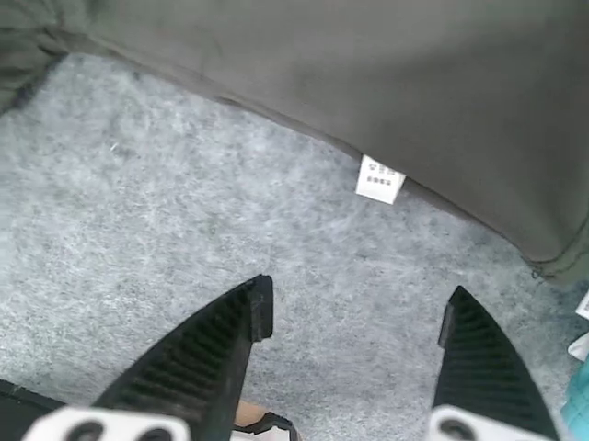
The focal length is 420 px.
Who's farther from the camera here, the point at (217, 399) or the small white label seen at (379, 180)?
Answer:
Farther: the small white label seen at (379, 180)
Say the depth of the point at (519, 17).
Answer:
The depth is 5.2 inches.
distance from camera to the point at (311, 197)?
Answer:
Depth: 6.6 inches.
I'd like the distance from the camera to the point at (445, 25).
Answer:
Maybe 5.3 inches.
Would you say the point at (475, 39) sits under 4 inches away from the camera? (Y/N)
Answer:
N.
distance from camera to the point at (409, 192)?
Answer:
Estimated at 6.4 inches.
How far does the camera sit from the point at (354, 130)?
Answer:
I'd estimate 5.9 inches.
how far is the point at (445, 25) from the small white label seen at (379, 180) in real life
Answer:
Looks like 2.1 inches.
